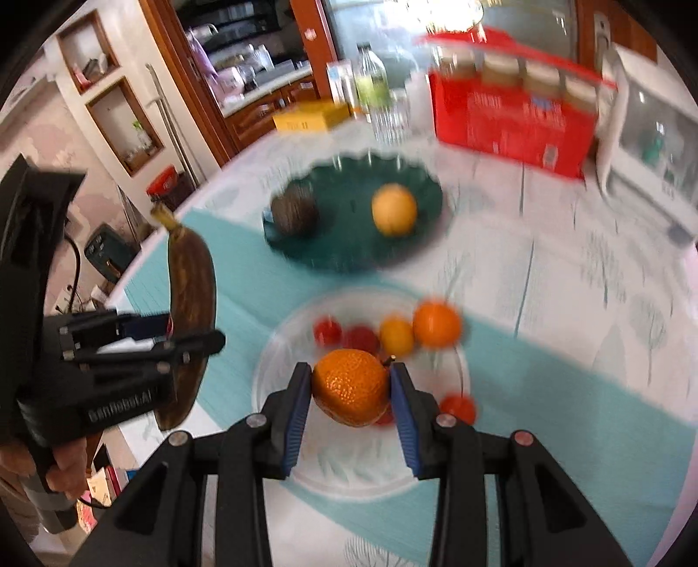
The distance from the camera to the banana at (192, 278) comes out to 6.1 inches.
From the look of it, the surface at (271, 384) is 9.6 inches from the camera.
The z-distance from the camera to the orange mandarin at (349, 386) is 4.0 inches.
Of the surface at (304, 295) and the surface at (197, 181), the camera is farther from the surface at (197, 181).
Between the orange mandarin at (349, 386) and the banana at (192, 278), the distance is 5.0 inches.
